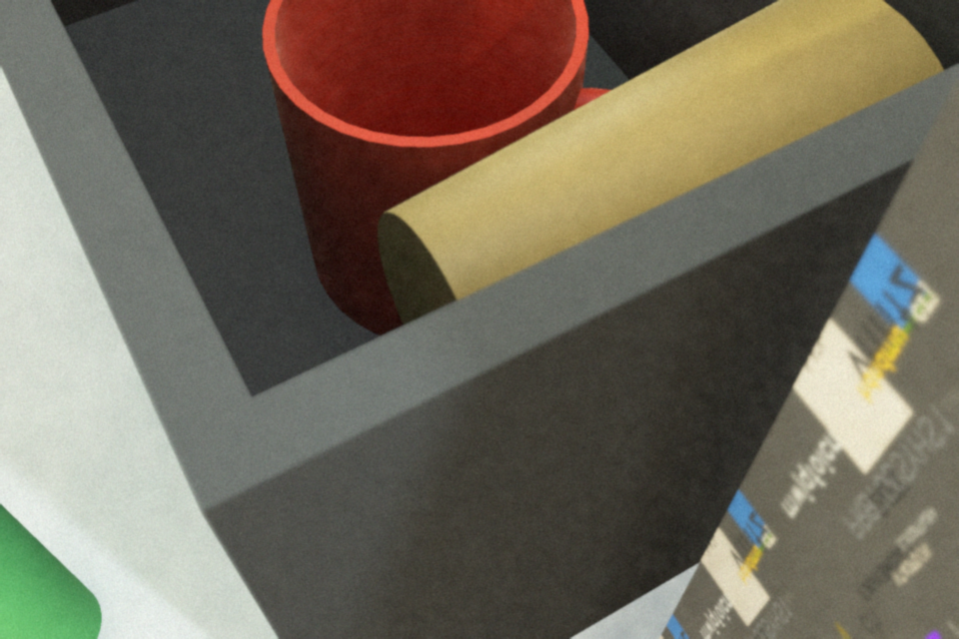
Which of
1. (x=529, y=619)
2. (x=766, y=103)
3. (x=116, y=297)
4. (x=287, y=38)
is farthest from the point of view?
(x=287, y=38)

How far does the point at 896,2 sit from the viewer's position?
251mm

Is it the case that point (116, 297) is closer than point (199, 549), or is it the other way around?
point (116, 297)

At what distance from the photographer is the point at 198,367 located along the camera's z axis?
12.8 centimetres

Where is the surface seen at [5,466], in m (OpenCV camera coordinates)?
(-0.138, 0.043, 0.306)

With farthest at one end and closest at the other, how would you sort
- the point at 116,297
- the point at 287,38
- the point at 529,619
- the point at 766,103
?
the point at 287,38
the point at 529,619
the point at 766,103
the point at 116,297

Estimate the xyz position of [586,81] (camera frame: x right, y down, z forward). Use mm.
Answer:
(39, -87, 383)

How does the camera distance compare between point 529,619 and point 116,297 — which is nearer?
point 116,297

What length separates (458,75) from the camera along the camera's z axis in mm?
334

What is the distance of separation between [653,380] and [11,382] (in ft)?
0.765

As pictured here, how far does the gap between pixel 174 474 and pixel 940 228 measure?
25.6cm

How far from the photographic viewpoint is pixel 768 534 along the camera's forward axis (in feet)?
0.476

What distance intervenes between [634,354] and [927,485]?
0.050 m

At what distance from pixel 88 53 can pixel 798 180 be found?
12.65 inches

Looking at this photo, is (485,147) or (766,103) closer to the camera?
(766,103)

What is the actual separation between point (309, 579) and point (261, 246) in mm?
208

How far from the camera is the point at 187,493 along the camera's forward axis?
301 mm

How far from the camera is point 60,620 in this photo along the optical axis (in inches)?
10.11

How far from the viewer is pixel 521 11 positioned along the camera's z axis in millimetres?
300

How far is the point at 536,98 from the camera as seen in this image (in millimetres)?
321

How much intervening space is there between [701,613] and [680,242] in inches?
3.06

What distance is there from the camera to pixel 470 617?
0.211 meters

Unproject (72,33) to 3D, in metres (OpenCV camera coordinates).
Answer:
(-0.154, -0.108, 0.396)
